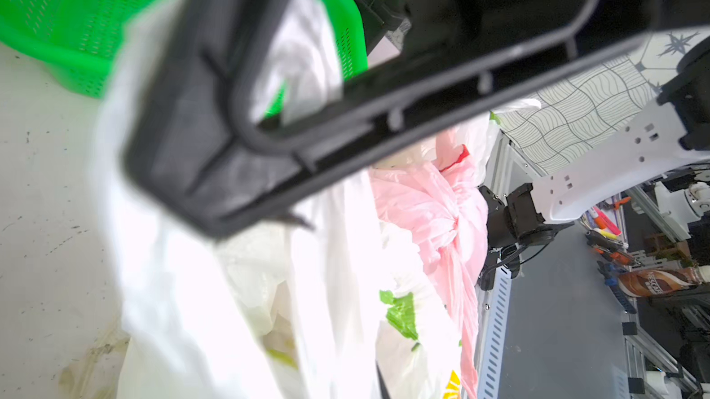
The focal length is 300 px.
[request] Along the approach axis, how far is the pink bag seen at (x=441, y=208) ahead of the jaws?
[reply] That'd be 6.5 inches.
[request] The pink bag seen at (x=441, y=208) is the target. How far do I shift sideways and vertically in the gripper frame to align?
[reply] Go 3.1 inches to the right and 1.2 inches down.
